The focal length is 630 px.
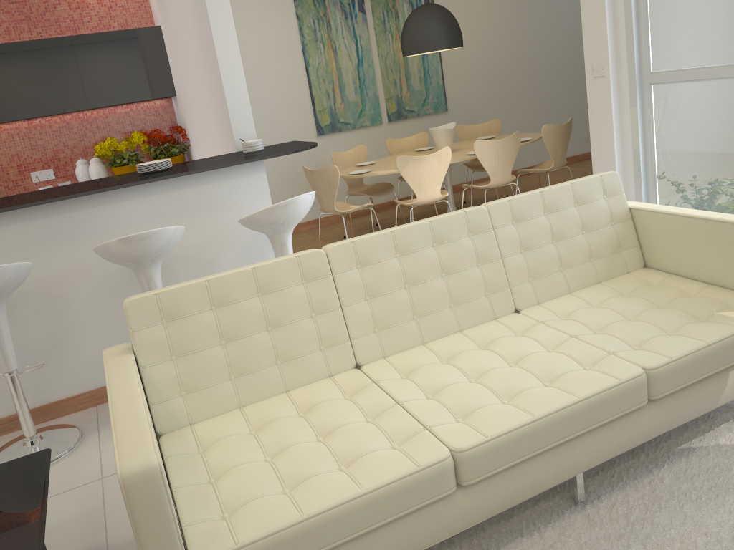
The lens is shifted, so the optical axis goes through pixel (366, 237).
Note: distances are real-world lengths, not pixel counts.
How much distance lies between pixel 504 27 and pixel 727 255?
595cm

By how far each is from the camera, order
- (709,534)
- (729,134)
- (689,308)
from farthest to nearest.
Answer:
(729,134)
(689,308)
(709,534)

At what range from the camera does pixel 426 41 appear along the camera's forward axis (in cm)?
585

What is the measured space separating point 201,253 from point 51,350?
0.96 metres

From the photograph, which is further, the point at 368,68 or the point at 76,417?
the point at 368,68

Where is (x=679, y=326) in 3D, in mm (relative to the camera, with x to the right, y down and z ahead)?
(1215, 347, 2465)

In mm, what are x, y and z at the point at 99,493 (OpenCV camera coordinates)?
(-1166, 1114, 2765)

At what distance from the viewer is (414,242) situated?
8.81ft

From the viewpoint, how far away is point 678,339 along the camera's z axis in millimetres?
2358

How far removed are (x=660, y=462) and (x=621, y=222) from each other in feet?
3.88

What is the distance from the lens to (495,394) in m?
2.19

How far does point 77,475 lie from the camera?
2936 mm

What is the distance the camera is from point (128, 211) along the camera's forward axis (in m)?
3.55

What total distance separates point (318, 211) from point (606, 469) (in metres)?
5.31

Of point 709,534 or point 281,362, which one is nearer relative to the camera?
point 709,534

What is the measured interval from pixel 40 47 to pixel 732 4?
546cm

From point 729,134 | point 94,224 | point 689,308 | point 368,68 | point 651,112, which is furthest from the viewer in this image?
point 368,68

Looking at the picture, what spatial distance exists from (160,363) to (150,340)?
9cm

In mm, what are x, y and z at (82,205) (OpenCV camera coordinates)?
(-1542, -176, 3443)

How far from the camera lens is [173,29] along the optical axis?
546 cm

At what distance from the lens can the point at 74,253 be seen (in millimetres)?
3464

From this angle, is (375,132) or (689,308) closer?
(689,308)

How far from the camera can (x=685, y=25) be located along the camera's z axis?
430cm
